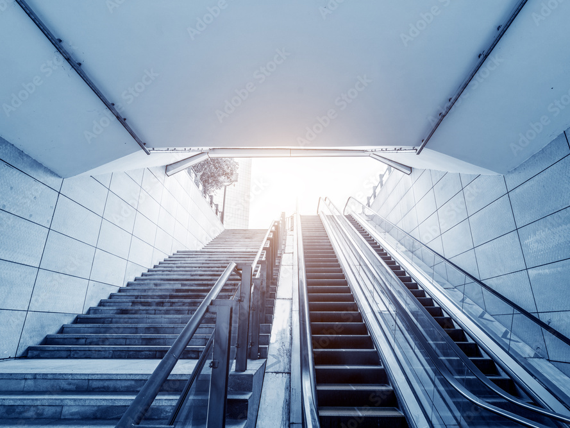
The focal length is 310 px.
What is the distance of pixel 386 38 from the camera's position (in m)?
2.77

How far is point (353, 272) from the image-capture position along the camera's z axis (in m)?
5.16

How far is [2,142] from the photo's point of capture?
331cm

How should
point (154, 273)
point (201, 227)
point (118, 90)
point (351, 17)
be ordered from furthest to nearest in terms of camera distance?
1. point (201, 227)
2. point (154, 273)
3. point (118, 90)
4. point (351, 17)

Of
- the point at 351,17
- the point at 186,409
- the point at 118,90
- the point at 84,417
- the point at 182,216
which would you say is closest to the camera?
the point at 186,409

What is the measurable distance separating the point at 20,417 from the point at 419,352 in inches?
124

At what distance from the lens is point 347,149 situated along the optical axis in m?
4.96

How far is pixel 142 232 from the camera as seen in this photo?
245 inches

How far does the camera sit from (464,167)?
4.15 m

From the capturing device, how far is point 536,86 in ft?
9.22

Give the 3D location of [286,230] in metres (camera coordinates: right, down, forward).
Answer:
(0.07, 0.56, 10.62)

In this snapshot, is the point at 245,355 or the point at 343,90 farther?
the point at 343,90

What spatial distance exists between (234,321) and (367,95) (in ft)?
8.89

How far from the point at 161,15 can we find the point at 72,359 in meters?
3.44

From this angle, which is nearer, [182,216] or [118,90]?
[118,90]

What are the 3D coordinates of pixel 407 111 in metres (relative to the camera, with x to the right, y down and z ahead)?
(1.44, -1.20, 3.57)

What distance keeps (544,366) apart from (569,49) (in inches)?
110

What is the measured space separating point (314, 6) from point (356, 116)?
141 cm

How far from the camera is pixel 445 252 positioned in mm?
5573

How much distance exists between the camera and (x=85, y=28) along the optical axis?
2.64 meters

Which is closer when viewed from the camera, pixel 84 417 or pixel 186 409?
pixel 186 409

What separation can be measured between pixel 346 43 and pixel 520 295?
355 centimetres

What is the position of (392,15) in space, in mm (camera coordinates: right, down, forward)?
(911, -1688, 2583)
